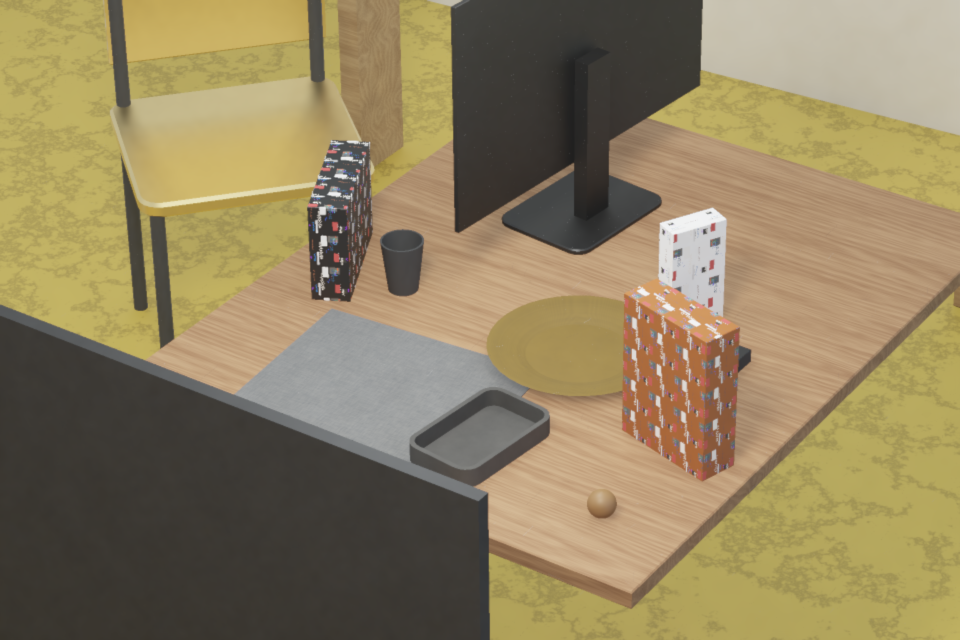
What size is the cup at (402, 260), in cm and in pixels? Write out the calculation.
True span ≈ 10.1 cm
Edges: (402, 229), (402, 296)
Apparent span = 296 - 229 = 67 px
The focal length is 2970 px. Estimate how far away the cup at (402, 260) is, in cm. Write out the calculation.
Depth = focal length × true span / apparent span = 2970 × 10.1 / 67 = 447.7 cm
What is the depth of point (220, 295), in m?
5.966
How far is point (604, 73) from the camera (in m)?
4.484
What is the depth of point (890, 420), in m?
5.565
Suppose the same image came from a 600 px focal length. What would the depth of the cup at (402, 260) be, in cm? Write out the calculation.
Depth = focal length × true span / apparent span = 600 × 10.1 / 67 = 90.4 cm
